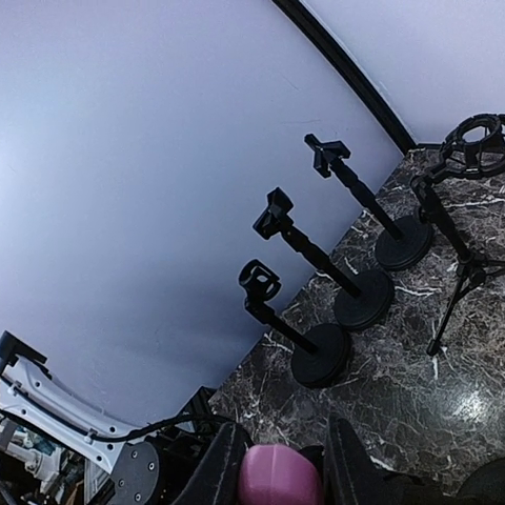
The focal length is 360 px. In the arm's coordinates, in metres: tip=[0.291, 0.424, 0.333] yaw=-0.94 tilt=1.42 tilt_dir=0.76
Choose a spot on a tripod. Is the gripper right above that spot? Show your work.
Tripod: at (498, 139)
Going straight down, the gripper lands: below the image
Error right in the image ~ 0.159 m
Error up in the image ~ 0.253 m
Image right, in the arm's axes = (cos(yaw), sin(yaw)) = (cos(-0.94), sin(-0.94)) = (0.590, -0.808)
Image up, in the arm's axes = (-sin(yaw), cos(yaw)) = (0.808, 0.590)
Move = error right * image right + error up * image up = 0.159 * (0.590, -0.808) + 0.253 * (0.808, 0.590) = (0.298, 0.021) m
New position = tip + move = (0.291, 0.424) + (0.298, 0.021) = (0.589, 0.445) m
Length of the move = sqrt(0.298**2 + 0.021**2) = 0.299 m
Lined up (within 0.02 m)? 0.299 >= 0.02, so no
